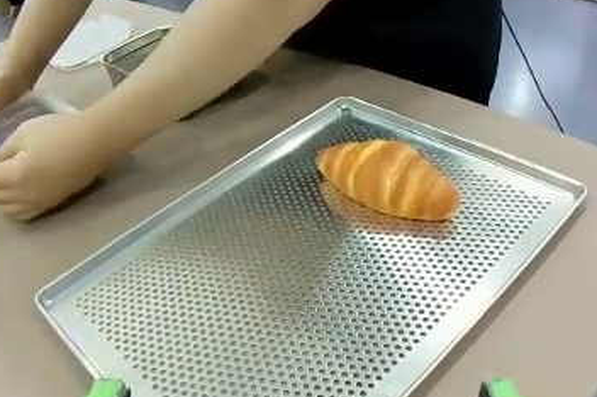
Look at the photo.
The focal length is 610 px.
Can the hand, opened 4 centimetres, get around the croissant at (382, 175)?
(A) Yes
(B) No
(B) No
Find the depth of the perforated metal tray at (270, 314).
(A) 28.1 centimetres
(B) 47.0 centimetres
(B) 47.0 centimetres
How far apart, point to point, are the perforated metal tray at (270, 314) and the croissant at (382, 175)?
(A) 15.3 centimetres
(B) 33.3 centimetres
(A) 15.3 centimetres
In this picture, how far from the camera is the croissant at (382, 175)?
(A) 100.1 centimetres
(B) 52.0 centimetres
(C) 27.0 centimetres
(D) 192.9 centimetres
(B) 52.0 centimetres
